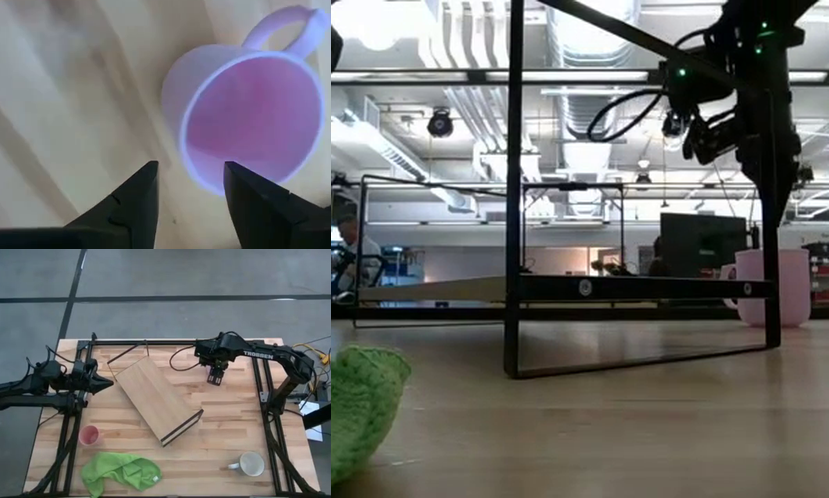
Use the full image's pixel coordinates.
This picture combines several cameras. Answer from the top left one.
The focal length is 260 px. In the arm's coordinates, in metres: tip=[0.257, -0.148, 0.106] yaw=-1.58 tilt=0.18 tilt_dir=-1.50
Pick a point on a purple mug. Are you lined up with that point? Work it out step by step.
Purple mug: at (249, 117)
Spot straight below the gripper: (165, 110)
Error right in the picture ≈ 0.068 m
Error up in the picture ≈ -0.006 m
Picture right, in the arm's axes = (cos(yaw), sin(yaw)) = (cos(-1.58), sin(-1.58)) = (-0.009, -1.000)
Picture up, in the arm's axes = (-sin(yaw), cos(yaw)) = (1.000, -0.009)
Move = error right × picture right + error up × picture up = 0.068 × (-0.009, -1.000) + (-0.006) × (1.000, -0.009) = (-0.007, -0.068) m
Target = tip + move = (0.257, -0.148) + (-0.007, -0.068) = (0.250, -0.216) m
Distance to move = √((-0.007)² + (-0.068)²) = 0.068 m
Lined up (within 0.02 m)? 0.068 ≥ 0.02, so no
